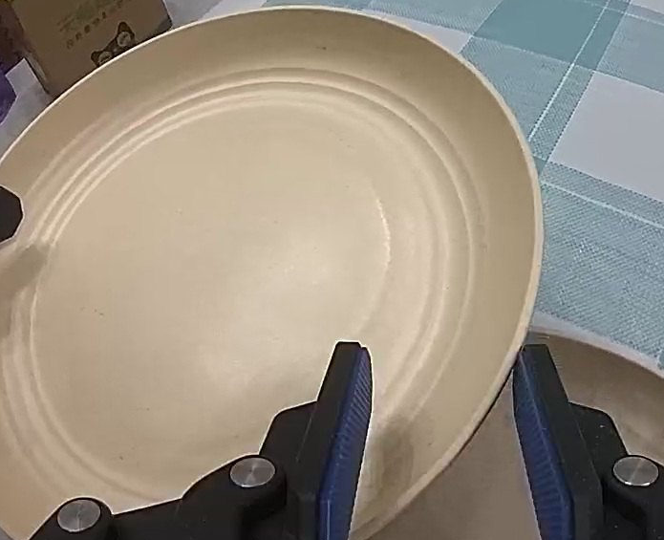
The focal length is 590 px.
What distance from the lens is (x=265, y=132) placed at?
201mm

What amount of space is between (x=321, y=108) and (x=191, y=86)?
0.188ft

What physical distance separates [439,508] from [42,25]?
1.125 meters

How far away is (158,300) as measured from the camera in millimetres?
185

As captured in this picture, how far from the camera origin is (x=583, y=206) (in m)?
0.231

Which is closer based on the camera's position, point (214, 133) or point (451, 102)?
point (451, 102)

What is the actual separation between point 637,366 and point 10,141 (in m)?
1.304

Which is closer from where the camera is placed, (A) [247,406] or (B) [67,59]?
(A) [247,406]

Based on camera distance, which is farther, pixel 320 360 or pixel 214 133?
pixel 214 133

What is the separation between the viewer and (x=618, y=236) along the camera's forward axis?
0.220m

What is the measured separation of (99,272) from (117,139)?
0.183 feet

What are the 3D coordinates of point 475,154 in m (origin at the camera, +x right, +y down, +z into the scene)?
(0.040, -0.032, 0.159)

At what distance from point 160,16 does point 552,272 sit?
3.911 ft

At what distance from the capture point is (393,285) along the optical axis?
0.163m

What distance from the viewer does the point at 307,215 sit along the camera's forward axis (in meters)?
0.183

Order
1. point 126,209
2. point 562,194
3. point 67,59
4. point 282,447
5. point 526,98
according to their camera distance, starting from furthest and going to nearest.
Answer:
point 67,59
point 526,98
point 562,194
point 126,209
point 282,447

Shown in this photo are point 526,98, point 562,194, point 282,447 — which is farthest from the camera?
point 526,98

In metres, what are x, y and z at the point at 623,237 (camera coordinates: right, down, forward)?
(0.119, -0.012, 0.219)

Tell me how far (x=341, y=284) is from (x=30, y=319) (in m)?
0.112

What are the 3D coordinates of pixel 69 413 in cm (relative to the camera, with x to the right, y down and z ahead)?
(-8.3, 4.5, 16.7)

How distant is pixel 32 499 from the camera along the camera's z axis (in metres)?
0.141

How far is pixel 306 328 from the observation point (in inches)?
6.58

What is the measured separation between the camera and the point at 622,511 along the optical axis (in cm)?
6.8
